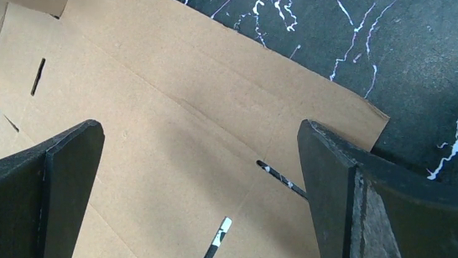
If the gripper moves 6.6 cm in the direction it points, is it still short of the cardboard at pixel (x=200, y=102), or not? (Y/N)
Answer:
N
